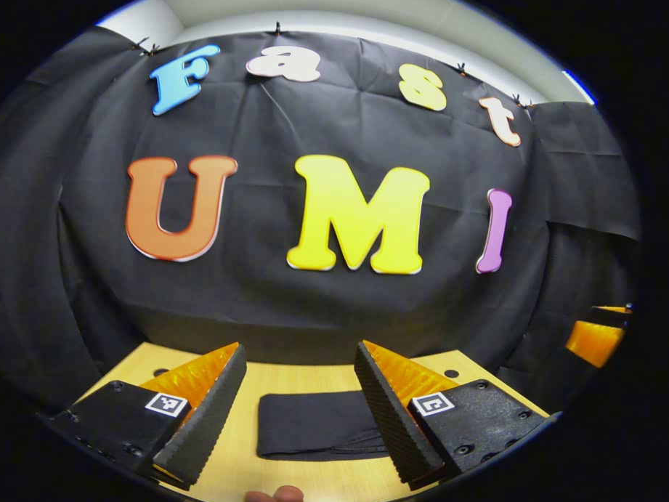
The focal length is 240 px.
The real-world distance between the spot at (439, 389) and the spot at (219, 335) is approximately 537 mm.
Of the two, the spot at (426, 392) and the spot at (282, 274), the one nearest the camera is the spot at (426, 392).
The camera is separated from the spot at (274, 318) by 490 mm.
Relative to the camera, the spot at (420, 142) sits at a depth of 504 mm.
Taking depth into account, the spot at (420, 142) and the spot at (357, 100) are 196 mm apart.
The spot at (282, 274) and the spot at (274, 318) are 120 mm apart.
The estimated depth of the spot at (357, 100) from the camera is 453 mm.
Seen from the camera, the spot at (219, 335) lies at a depth of 474 mm.
